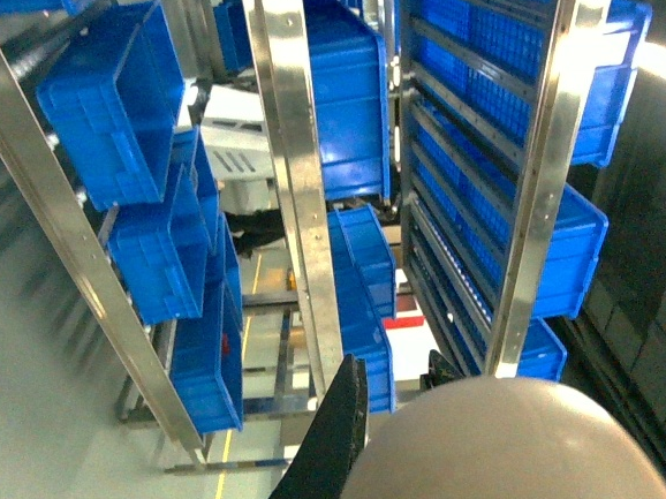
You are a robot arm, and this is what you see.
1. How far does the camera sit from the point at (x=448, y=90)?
The point at (x=448, y=90) sits about 1575 millimetres away.
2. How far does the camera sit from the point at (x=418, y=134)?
The point at (x=418, y=134) sits about 2010 millimetres away.
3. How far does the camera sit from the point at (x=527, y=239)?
The point at (x=527, y=239) sits about 1188 millimetres away.
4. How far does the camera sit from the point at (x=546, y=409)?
The point at (x=546, y=409) sits about 66 millimetres away.
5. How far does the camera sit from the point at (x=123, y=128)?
The point at (x=123, y=128) sits about 994 millimetres away.
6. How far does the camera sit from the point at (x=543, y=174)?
The point at (x=543, y=174) sits about 1069 millimetres away.
